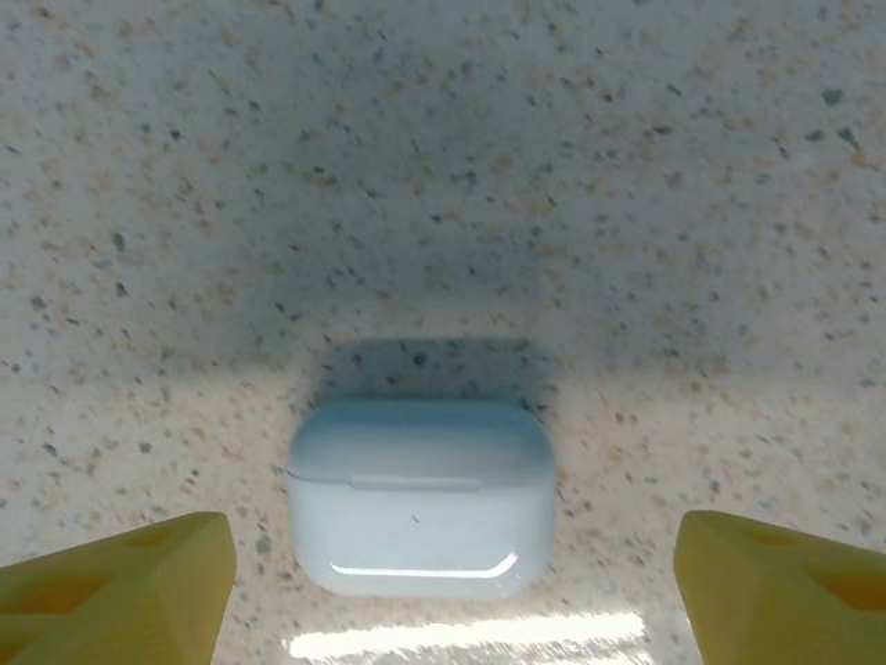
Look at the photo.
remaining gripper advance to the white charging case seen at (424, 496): 1.9 cm
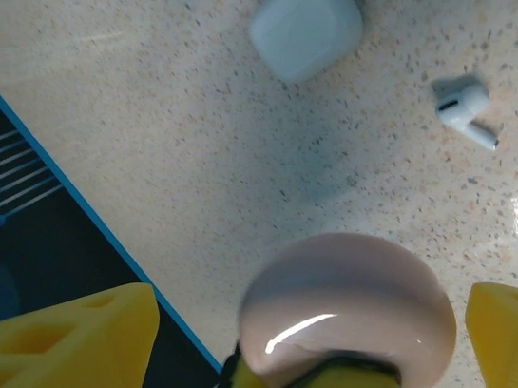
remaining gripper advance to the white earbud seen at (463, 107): 8.5 cm
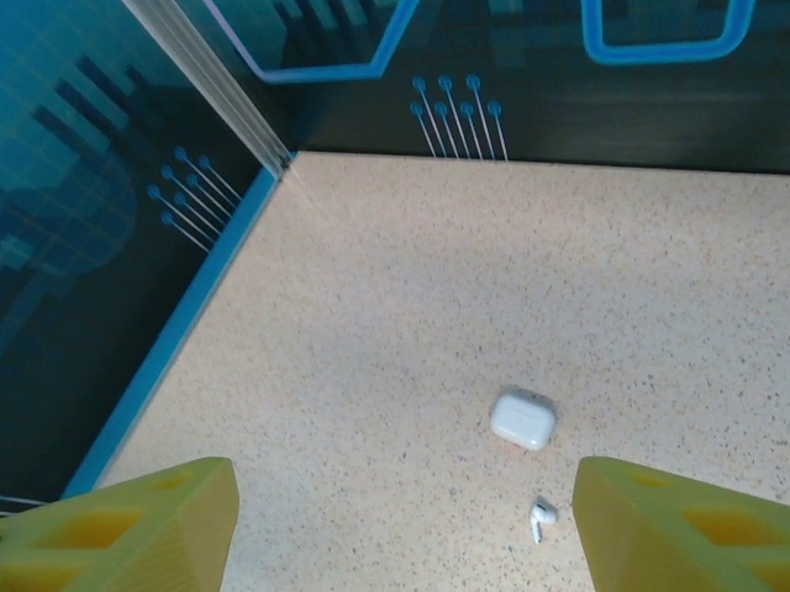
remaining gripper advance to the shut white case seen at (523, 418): 29.7 cm
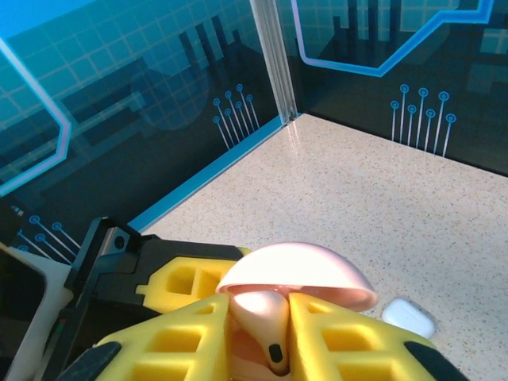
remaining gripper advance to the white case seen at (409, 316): 22.2 cm
